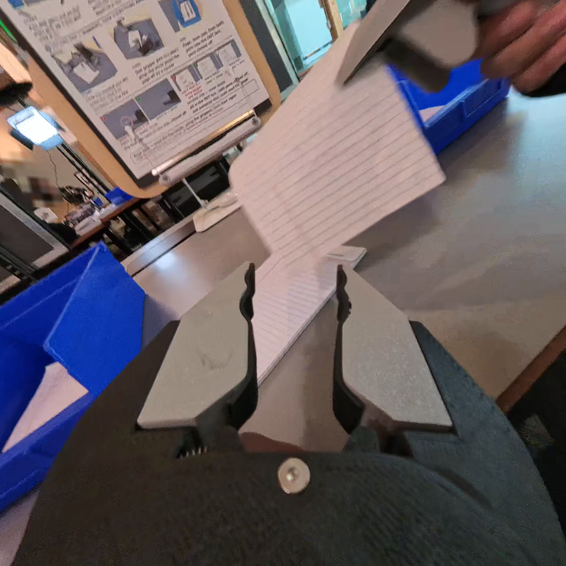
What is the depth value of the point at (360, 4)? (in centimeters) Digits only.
484.8
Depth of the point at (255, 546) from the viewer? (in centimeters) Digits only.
4.1
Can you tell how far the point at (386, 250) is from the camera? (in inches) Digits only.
10.1
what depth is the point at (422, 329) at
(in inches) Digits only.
3.4
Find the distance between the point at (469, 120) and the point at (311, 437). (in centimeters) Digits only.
41.2
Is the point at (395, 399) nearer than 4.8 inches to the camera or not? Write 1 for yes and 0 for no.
1
